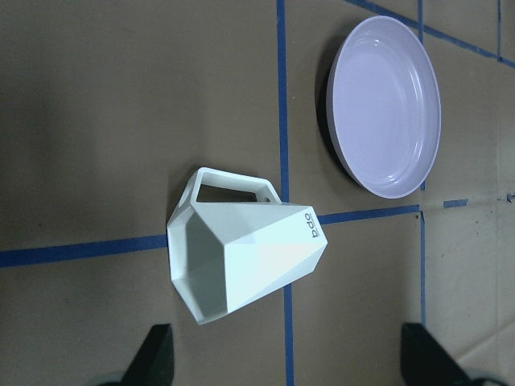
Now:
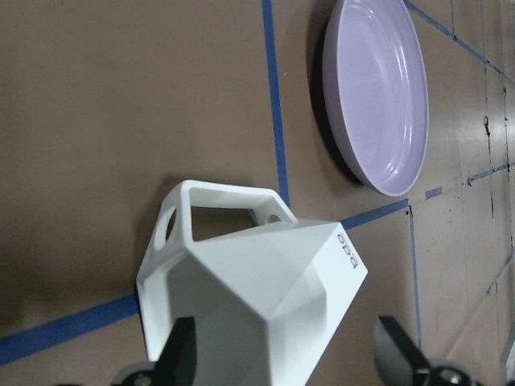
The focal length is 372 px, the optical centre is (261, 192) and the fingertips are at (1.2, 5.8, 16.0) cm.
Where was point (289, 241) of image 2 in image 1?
[261, 210]
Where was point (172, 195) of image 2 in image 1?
[194, 176]
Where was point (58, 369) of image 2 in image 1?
[116, 268]
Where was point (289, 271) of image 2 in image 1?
[252, 225]
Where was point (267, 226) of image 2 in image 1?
[256, 202]
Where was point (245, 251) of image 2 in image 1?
[228, 211]
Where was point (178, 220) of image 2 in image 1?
[191, 190]
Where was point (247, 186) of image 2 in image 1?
[251, 176]
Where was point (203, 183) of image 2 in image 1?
[215, 170]
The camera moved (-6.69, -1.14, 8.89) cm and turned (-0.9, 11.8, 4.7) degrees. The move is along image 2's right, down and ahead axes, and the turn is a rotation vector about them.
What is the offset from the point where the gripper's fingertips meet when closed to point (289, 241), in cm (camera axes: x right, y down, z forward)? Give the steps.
Same point in image 1: (261, 210)
Lens distortion: small
Without the rotation = (261, 210) rotated by (0.9, -11.8, -4.7) degrees = (185, 208)
Disparity in x = 185 − 289 = -104 px
Pixels from centre = 185 − 261 = -76 px
Depth = (focal length × move right − pixels from centre × move ahead) ÷ disparity = (372 × (-6.69) − (-76) × 8.89) ÷ (-104) = (-2488.68 − (-675.64)) ÷ (-104) = -1813.04 ÷ (-104) = 17.4 cm
Right of the camera = (x − centre x) × depth ÷ focal length = (289 − 261) × 17.4 ÷ 372 = 1.3 cm
Down from the camera = (y − centre y) × depth ÷ focal length = (241 − 192) × 17.4 ÷ 372 = 2.3 cm
From the fingertips = (right, down, depth) − fingertips = (1.3, 2.3, 17.4) − (1.2, 5.8, 16.0) = (0.1, -3.5, 1.4) cm
Is that point where the fingertips would close? no
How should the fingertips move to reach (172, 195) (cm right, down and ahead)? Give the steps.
Same point in image 1: (194, 176)
Lens distortion: small
Without the rotation = (194, 176) rotated by (0.9, -11.8, -4.7) degrees = (109, 178)
Disparity in x = 109 − 172 = -63 px
Pixels from centre = 109 − 261 = -152 px
Depth = (focal length × move right − pixels from centre × move ahead) ÷ disparity = (372 × (-6.69) − (-152) × 8.89) ÷ (-63) = (-2488.68 − (-1351.28)) ÷ (-63) = -1137.4 ÷ (-63) = 18.1 cm
Right of the camera = (x − centre x) × depth ÷ focal length = (172 − 261) × 18.1 ÷ 372 = -4.3 cm
Down from the camera = (y − centre y) × depth ÷ focal length = (195 − 192) × 18.1 ÷ 372 = 0.1 cm
From the fingertips = (right, down, depth) − fingertips = (-4.3, 0.1, 18.1) − (1.2, 5.8, 16.0) = (-5.5, -5.7, 2.1) cm
Is that point where the fingertips would close? no
